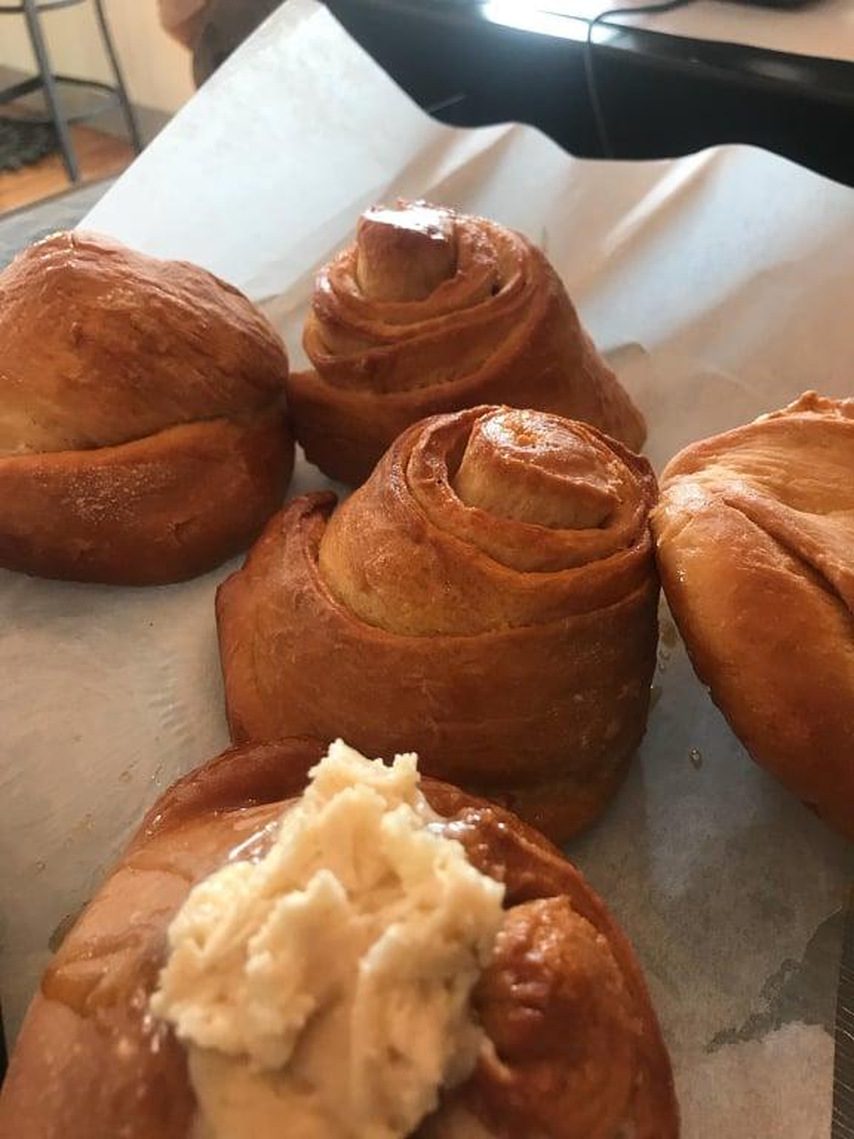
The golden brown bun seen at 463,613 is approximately 3.7 inches in width.
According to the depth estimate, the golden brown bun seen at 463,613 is 13.9 inches from the camera.
